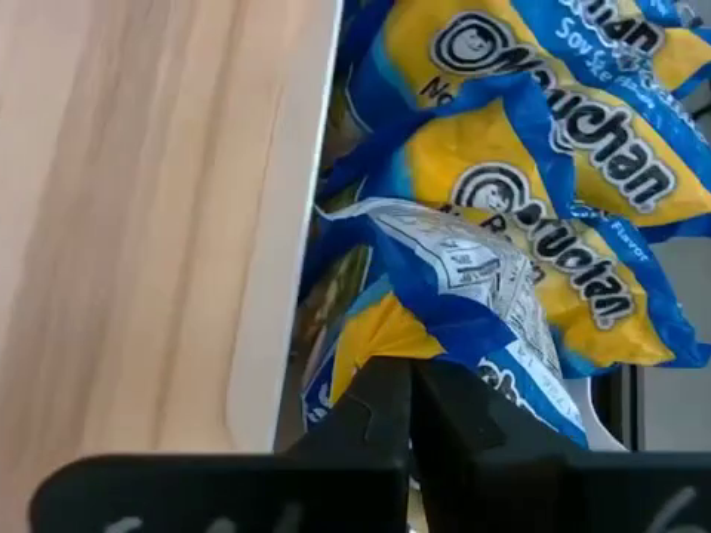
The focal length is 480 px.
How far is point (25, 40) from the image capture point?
6.68 inches

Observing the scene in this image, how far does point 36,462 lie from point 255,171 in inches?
4.98

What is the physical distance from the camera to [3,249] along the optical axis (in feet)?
0.517

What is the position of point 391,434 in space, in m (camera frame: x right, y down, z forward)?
(0.005, 0.022, 0.062)

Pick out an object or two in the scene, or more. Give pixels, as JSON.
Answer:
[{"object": "blue-yellow packet", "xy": [489, 320]}]

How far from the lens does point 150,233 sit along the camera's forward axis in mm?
178

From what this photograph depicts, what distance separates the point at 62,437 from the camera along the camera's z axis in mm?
157

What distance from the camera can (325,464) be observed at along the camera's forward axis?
35 millimetres

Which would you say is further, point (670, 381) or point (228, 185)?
point (670, 381)

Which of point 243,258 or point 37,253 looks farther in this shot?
point 243,258

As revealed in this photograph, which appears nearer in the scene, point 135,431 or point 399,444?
point 399,444

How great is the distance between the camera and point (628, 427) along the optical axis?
0.258m

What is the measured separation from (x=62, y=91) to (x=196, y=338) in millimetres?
100

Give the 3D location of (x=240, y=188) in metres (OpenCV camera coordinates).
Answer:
(-0.046, -0.031, 0.196)

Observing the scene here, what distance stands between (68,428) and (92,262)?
0.055m

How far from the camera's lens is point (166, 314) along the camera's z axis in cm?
17.6

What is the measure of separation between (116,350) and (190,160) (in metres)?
0.075

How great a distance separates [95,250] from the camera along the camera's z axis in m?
0.169
